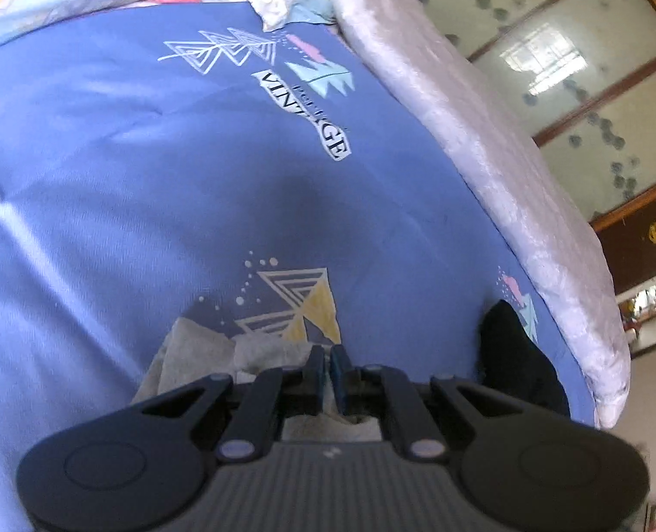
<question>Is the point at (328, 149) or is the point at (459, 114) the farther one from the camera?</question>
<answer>point at (459, 114)</answer>
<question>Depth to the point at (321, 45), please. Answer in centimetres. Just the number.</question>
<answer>48.5</answer>
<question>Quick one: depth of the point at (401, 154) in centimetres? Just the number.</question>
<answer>45.8</answer>
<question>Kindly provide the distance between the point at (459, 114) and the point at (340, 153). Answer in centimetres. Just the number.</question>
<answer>38.6</answer>
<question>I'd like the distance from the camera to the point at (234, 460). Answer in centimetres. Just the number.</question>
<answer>5.4</answer>
